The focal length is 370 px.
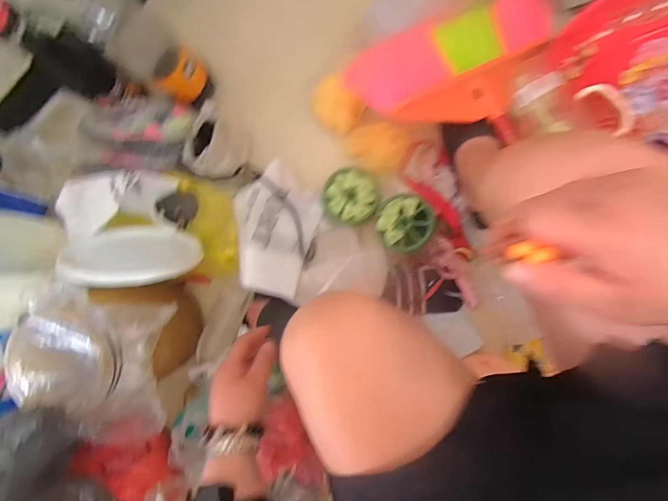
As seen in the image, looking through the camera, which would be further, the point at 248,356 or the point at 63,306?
the point at 63,306

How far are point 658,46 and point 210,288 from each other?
0.787 metres

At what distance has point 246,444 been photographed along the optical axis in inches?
14.83

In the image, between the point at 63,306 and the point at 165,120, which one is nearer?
the point at 63,306

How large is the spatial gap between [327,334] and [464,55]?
1.778 feet

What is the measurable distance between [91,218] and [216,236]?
23.9 centimetres

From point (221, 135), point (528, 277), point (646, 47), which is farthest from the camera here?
point (221, 135)

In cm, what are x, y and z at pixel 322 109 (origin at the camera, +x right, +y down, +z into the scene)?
(-2.2, -26.2, 67.7)

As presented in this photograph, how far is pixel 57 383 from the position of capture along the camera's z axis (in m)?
0.505

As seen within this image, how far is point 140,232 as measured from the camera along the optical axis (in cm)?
68.9

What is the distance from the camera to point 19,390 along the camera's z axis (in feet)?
1.676

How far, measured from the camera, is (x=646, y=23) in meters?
0.493

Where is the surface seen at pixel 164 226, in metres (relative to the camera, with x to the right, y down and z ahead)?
(-0.334, -0.047, 0.722)

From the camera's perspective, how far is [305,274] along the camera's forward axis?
700 millimetres

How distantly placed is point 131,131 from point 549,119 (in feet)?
2.351

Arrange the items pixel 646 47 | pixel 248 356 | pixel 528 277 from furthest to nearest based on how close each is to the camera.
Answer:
1. pixel 646 47
2. pixel 248 356
3. pixel 528 277

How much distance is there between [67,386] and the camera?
0.506 m

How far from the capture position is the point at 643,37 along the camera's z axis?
0.499 m

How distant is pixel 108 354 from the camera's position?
0.511 m

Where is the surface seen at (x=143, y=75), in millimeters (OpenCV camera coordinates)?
(-343, -316, 657)

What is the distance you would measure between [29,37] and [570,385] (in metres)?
0.867

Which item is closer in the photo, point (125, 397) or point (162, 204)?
point (125, 397)

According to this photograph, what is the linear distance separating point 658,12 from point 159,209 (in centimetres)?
82.0
